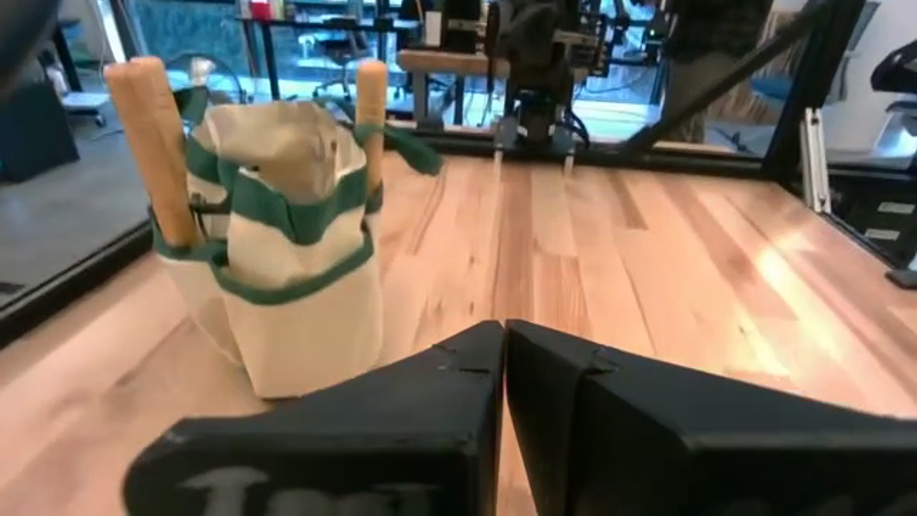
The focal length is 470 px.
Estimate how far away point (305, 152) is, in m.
0.358
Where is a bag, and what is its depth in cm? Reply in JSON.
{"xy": [278, 281], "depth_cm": 23.6}
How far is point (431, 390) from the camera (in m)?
0.054
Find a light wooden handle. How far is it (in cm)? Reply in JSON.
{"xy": [129, 78], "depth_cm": 20.0}
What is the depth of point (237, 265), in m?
0.234
